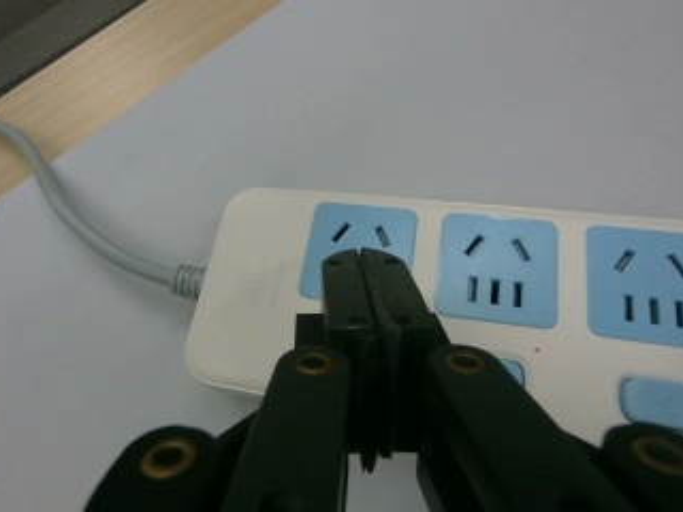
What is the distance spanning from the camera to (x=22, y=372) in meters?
0.18

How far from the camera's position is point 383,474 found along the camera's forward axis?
5.94 inches

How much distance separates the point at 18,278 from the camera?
0.658 feet

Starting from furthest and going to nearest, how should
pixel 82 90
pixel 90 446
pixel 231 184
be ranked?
pixel 82 90, pixel 231 184, pixel 90 446

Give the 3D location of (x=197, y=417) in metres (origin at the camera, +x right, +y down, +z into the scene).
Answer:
(-0.052, 0.059, 0.166)

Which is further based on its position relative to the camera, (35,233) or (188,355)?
(35,233)

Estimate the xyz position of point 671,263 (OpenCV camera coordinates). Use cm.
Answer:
(9.4, 0.2, 13.6)

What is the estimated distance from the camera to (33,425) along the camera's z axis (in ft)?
0.57

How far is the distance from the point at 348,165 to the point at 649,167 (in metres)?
0.12

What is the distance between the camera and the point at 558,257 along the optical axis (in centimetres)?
14.0

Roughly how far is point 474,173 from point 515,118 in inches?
1.29

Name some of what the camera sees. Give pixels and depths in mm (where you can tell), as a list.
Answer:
- blue button (662, 404): 122 mm
- grey cable (71, 214)

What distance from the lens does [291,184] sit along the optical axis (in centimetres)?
20.0

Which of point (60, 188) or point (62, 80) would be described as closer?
point (60, 188)

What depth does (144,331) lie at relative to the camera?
0.18 metres

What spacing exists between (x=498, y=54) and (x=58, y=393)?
0.24m

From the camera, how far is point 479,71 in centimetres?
21.1

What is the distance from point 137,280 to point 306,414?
15.4 centimetres
